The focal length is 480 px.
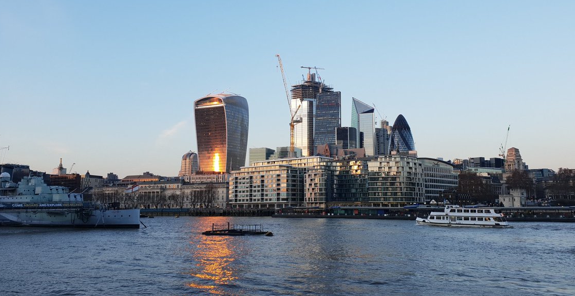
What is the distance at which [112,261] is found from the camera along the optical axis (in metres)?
63.7

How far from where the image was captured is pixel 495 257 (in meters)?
67.6

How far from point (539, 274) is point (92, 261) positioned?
5486cm

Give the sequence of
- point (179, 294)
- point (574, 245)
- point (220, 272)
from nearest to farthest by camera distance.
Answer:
1. point (179, 294)
2. point (220, 272)
3. point (574, 245)

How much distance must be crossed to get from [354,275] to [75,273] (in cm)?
3168

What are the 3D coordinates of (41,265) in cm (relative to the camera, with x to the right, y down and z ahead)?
(-3098, 1485, 6040)

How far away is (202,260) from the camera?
6507 cm

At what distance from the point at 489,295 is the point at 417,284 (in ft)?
23.5

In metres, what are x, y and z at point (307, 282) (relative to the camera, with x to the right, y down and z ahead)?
(2.08, 13.84, 49.43)

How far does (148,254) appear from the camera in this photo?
7206cm

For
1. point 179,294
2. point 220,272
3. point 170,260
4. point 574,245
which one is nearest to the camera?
point 179,294

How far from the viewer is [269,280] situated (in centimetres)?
5021

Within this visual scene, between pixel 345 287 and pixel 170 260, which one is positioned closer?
pixel 345 287

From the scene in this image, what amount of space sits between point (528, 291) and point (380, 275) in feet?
48.3

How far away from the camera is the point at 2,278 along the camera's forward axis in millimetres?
51897

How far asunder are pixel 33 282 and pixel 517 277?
51.2m

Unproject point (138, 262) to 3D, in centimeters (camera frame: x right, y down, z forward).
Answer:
(-1974, 1517, 6348)

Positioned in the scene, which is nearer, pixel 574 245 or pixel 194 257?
pixel 194 257

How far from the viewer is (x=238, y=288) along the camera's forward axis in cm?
4656

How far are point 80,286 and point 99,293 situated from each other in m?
4.24

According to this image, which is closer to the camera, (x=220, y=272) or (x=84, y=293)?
(x=84, y=293)

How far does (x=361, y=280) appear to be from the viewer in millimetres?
50220

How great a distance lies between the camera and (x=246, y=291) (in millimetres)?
45289
